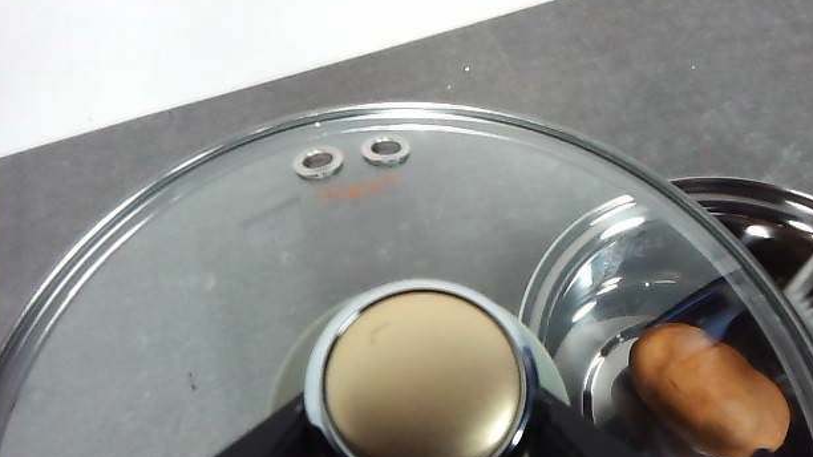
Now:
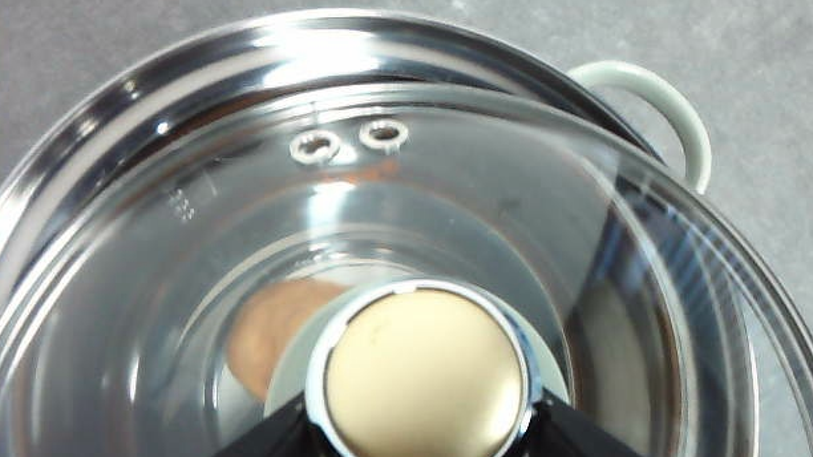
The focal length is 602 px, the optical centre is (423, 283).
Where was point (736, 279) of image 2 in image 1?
out of view
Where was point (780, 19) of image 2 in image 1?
out of view
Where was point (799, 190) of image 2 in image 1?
out of view
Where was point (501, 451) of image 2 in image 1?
moved
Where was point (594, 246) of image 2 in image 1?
out of view
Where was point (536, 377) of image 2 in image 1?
moved
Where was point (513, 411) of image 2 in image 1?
moved
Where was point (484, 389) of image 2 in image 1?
moved
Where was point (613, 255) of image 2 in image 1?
out of view
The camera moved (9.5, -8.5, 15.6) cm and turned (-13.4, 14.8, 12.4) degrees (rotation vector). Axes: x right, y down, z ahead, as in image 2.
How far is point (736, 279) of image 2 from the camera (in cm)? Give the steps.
Same point in image 1: out of view, so can't triangulate
Estimated depth ≈ 17.4 cm
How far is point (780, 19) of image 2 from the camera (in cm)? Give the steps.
Same point in image 1: out of view, so can't triangulate
Estimated depth ≈ 40.7 cm
